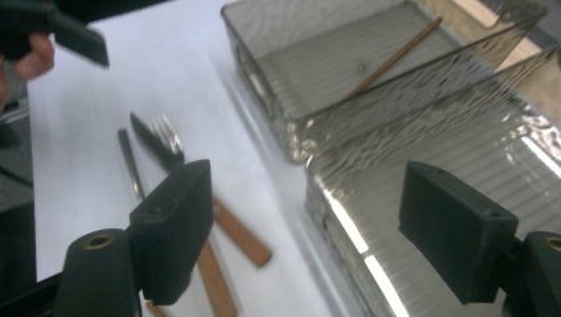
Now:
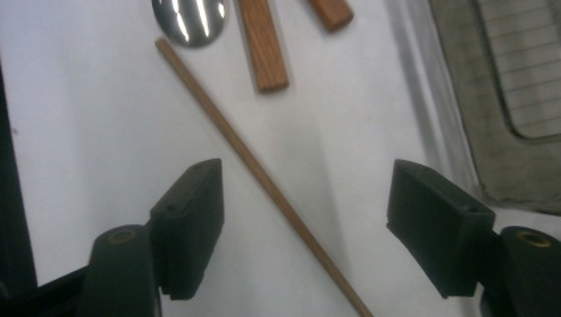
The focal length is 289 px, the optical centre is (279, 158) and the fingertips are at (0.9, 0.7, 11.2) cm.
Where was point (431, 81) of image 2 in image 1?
[335, 282]
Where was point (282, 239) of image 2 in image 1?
out of view
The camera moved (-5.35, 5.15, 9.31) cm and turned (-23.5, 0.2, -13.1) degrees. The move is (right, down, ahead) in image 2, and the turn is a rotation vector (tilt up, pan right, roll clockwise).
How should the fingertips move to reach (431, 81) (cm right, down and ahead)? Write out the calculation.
In image 1: (335, 282)
Lens distortion: small
With the camera's turn undone = (335, 282) rotated by (23.5, -0.2, 13.1) degrees = (315, 166)
Disparity in x = 315 - 431 = -116 px
Pixels from centre = 315 - 279 = 36 px
Depth = (focal length * move right - pixels from centre * move ahead) / disparity = (289 * (-5.35) - 36 * 9.31) / (-116) = (-1546.15 - 335.16) / (-116) = -1881.31 / (-116) = 16.2 cm
Right of the camera = (x - centre x) * depth / focal length = (431 - 279) * 16.2 / 289 = 8.5 cm
Down from the camera = (y - centre y) * depth / focal length = (81 - 158) * 16.2 / 289 = -4.3 cm
Offset = (right, down, depth) - fingertips = (8.5, -4.3, 16.2) - (0.9, 0.7, 11.2) = (7.6, -5.0, 5.0) cm
Between the fingers? no
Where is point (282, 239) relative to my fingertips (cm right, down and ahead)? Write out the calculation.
In image 1: out of view, so can't triangulate
Depth by eye ~ 15.2 cm
Right of the camera = (x - centre x) * depth / focal length = (282 - 279) * 15.2 / 289 = 0.2 cm
Down from the camera = (y - centre y) * depth / focal length = (239 - 158) * 15.2 / 289 = 4.3 cm
Offset = (right, down, depth) - fingertips = (0.2, 4.3, 15.2) - (0.9, 0.7, 11.2) = (-0.7, 3.6, 4.0) cm
Between the fingers? no
